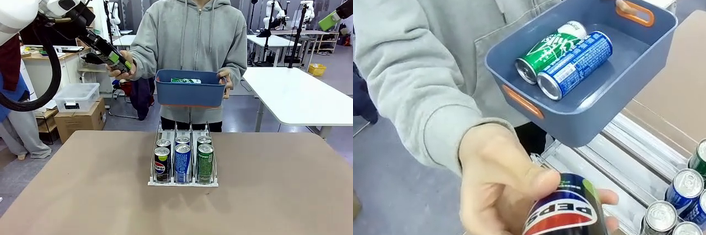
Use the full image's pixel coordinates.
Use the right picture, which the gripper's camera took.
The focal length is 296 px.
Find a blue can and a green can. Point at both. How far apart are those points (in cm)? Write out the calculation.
Blue can: pixel (574, 64), depth ≈ 43.4 cm
Green can: pixel (548, 49), depth ≈ 45.0 cm
Gap in the image plane ≈ 5.3 cm
Depth gap = 45.0 − 43.4 = 1.6 cm
Distance = √(gap in the image plane² + depth gap²) = √(5.3² + 1.6²) = 5.5 cm
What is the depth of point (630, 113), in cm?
69.0
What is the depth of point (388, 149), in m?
1.86
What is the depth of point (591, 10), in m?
0.52
